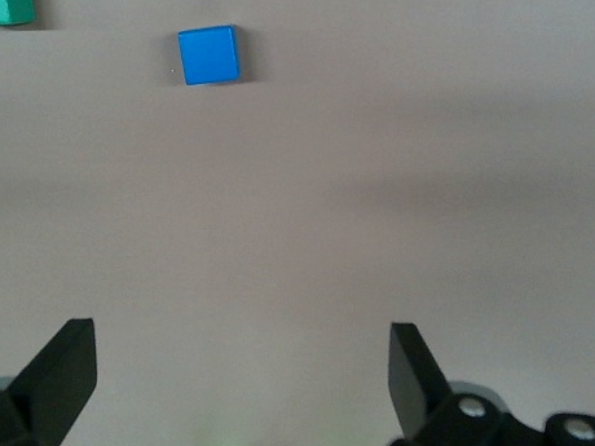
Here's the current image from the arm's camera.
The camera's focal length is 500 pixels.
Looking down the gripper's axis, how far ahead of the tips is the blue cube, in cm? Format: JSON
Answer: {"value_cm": 31.5}
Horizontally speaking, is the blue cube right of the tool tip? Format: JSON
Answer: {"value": false}
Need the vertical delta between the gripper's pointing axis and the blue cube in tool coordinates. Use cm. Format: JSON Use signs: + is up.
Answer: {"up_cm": 11.4}
